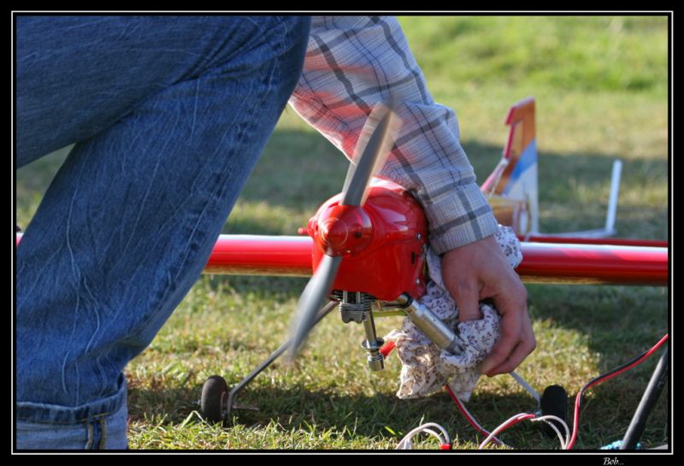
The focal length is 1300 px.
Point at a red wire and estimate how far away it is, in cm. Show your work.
Pixel: (604, 380)
Endpoints: (567, 448), (668, 333)
Size in pixels = √((668 − 567)² + (448 − 333)²) = 153 px
Actual size ≈ 19.0 cm
Distance = focal length × actual size ÷ size in pixels = 1300 × 19.0 ÷ 153 = 161.4 cm
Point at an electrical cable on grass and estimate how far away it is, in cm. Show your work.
Pixel: (427, 430)
Endpoints: (399, 441), (448, 434)
Size in pixels = √((448 − 399)² + (441 − 434)²) = 49 px
Actual size ≈ 5.7 cm
Distance = focal length × actual size ÷ size in pixels = 1300 × 5.7 ÷ 49 = 151.2 cm
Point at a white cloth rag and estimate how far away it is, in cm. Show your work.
Pixel: (470, 333)
Endpoints: (410, 398), (506, 227)
Size in pixels = √((506 − 410)² + (398 − 227)²) = 196 px
Actual size ≈ 22.9 cm
Distance = focal length × actual size ÷ size in pixels = 1300 × 22.9 ÷ 196 = 151.9 cm
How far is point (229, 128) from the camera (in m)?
1.192
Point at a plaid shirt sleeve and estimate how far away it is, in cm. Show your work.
Pixel: (423, 129)
Endpoints: (314, 18), (483, 237)
Size in pixels = √((483 − 314)² + (237 − 18)²) = 277 px
Actual size ≈ 30.6 cm
Distance = focal length × actual size ÷ size in pixels = 1300 × 30.6 ÷ 277 = 143.6 cm
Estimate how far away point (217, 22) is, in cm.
119.3
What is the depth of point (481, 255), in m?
1.436
